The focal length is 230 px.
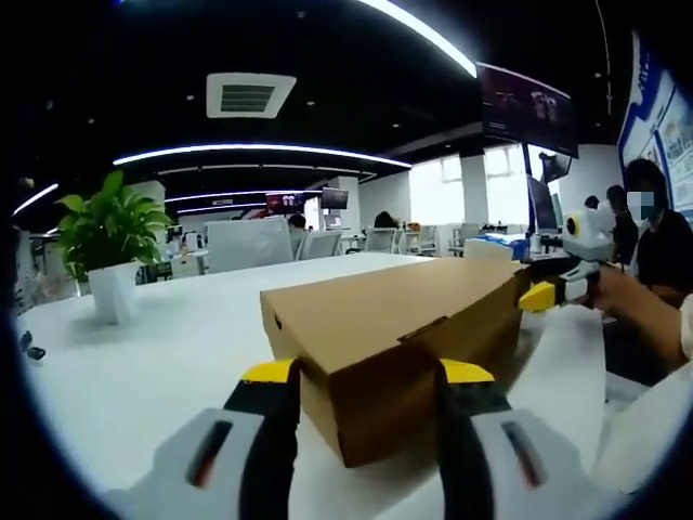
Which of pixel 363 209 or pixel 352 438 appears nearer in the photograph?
pixel 352 438

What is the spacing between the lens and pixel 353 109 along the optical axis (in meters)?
2.864

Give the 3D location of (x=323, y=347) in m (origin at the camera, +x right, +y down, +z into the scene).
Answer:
(-0.019, 0.040, 0.102)

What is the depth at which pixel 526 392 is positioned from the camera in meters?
0.145

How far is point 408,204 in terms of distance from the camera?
225.25 inches

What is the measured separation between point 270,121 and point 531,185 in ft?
11.199

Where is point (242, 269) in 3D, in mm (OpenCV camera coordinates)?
(-597, 32, 1017)

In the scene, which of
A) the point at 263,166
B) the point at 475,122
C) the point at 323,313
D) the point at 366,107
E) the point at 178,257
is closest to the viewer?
the point at 323,313

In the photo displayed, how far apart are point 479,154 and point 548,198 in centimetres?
446.4

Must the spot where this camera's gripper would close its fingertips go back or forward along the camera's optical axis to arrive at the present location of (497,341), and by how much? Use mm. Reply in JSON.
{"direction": "forward", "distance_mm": 70}

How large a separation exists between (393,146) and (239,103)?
3.515 m

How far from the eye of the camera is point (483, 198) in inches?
173.90

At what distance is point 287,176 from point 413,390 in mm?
6251

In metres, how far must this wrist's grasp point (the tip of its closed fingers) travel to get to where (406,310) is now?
0.040

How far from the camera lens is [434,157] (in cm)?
509.8

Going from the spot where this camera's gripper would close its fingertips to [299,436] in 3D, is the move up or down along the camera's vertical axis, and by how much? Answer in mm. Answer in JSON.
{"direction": "down", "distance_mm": 82}

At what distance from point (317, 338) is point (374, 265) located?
781 mm

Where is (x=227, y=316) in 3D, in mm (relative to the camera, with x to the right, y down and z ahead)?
(-264, 106, 382)

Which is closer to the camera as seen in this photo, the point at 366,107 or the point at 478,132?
the point at 366,107

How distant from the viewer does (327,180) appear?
19.613 feet

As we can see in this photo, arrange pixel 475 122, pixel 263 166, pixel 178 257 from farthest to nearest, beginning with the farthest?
pixel 263 166 > pixel 475 122 > pixel 178 257

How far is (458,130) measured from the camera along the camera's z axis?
363.1 centimetres

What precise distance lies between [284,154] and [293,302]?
197.69 inches

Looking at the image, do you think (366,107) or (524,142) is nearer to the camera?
(524,142)

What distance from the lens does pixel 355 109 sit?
287.0cm

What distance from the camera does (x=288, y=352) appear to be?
0.421ft

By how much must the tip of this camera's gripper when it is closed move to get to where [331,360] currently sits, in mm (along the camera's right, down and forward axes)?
(-11, -9, -33)
